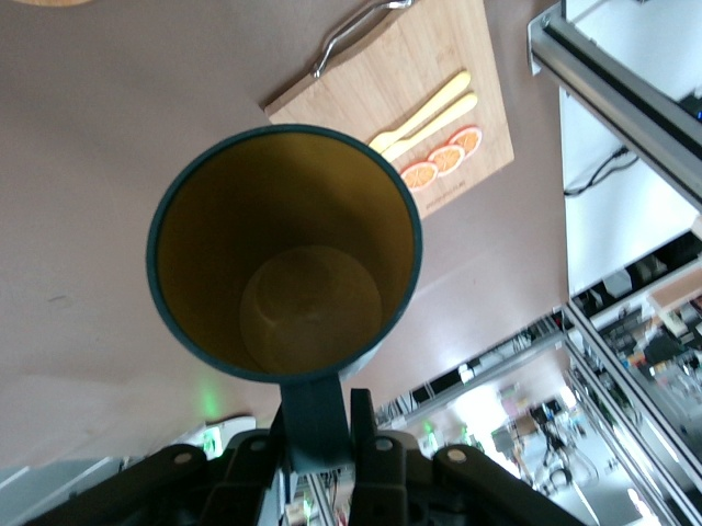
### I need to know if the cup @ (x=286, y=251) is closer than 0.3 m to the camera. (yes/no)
Yes

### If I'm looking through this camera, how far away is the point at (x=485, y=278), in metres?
~1.041 m

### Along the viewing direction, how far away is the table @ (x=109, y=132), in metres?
~0.389 m

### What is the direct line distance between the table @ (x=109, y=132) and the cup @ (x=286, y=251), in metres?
~0.298 m

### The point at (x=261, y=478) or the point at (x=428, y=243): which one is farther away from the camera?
The point at (x=428, y=243)

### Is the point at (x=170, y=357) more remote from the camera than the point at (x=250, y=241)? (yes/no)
Yes

